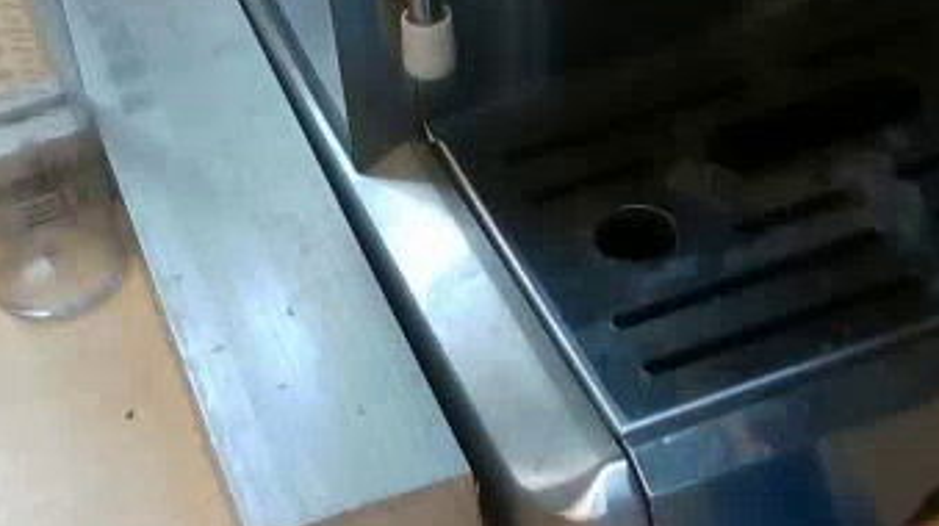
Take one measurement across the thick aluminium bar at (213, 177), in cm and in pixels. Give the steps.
Real span ≈ 5.0 cm
Endpoints: (126, 209), (308, 143)
Apparent span = √((308 - 126)² + (209 - 143)²) = 194 px
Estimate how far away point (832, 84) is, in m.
0.415
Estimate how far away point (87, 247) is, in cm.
46.6
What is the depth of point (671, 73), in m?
0.428
